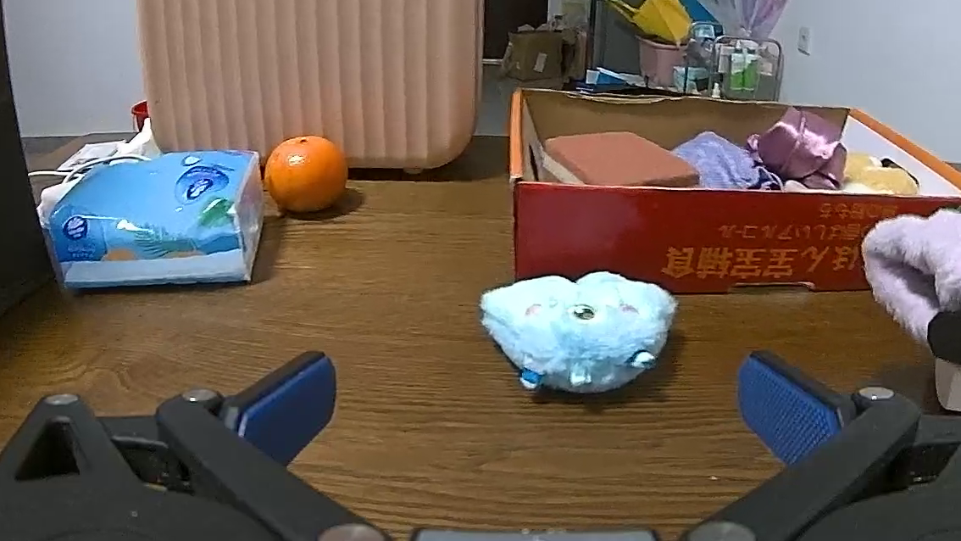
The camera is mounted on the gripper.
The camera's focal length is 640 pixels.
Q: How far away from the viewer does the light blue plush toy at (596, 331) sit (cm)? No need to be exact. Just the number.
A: 27
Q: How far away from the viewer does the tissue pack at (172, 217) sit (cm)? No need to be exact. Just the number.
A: 33
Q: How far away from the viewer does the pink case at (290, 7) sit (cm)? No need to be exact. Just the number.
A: 46
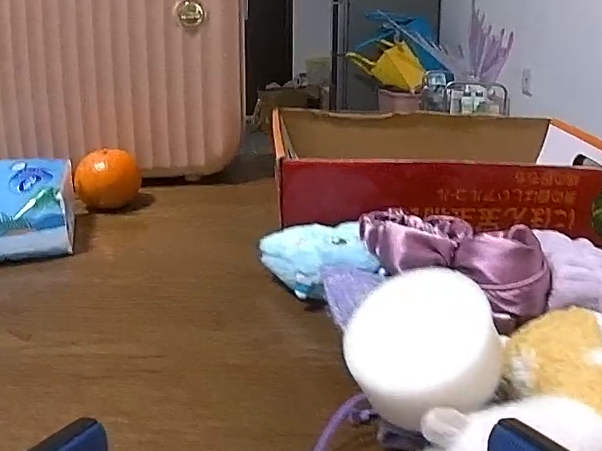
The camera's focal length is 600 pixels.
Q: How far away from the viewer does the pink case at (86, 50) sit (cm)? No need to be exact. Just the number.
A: 53
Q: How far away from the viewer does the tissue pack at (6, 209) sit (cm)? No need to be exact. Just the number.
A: 41
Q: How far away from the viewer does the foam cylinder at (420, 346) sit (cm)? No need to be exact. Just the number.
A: 21
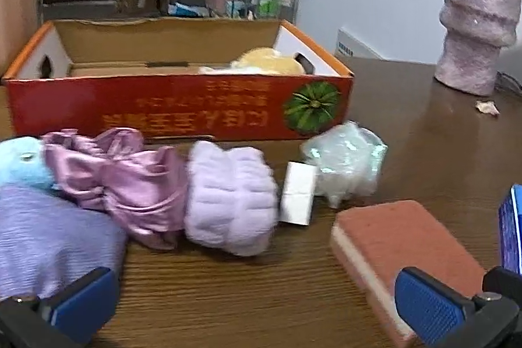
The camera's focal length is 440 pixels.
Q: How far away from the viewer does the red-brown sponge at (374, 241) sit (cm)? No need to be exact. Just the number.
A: 26
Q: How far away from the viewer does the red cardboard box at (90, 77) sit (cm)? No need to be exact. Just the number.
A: 34
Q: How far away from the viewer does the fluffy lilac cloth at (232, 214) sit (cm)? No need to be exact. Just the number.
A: 26
